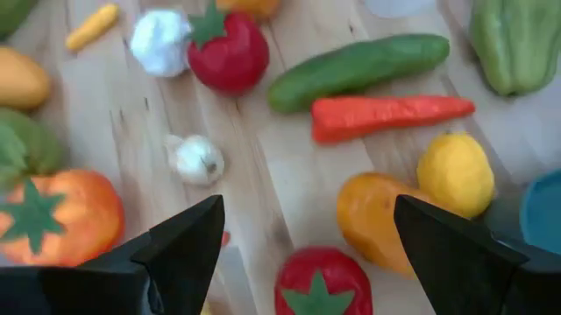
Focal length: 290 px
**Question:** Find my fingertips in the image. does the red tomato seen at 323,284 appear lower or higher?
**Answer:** Lower

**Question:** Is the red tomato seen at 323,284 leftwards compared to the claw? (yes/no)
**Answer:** No

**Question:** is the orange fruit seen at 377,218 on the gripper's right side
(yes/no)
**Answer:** Yes

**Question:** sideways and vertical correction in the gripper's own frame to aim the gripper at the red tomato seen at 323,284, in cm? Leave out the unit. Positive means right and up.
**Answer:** (1.4, -7.4)

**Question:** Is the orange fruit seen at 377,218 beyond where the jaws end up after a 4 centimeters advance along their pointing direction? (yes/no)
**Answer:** Yes

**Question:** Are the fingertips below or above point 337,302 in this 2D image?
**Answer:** Above

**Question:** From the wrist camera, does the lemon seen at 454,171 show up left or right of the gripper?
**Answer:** right

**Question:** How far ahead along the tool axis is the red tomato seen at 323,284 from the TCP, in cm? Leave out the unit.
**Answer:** 3.9

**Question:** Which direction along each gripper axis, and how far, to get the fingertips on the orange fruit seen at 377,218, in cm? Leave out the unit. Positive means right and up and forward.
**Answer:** (5.4, -4.7, 7.2)

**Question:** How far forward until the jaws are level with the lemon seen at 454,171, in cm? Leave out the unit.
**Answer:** 9.0

